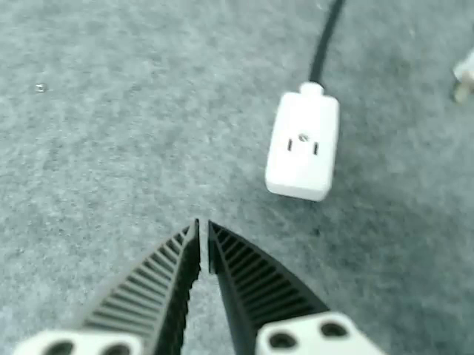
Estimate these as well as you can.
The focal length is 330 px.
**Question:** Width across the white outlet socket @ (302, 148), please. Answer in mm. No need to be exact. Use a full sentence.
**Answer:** The estimated width of the white outlet socket @ (302, 148) is 30mm.

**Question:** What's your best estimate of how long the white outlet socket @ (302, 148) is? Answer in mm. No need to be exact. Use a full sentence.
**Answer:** Measured along its longest side, the white outlet socket @ (302, 148) is about 58mm.

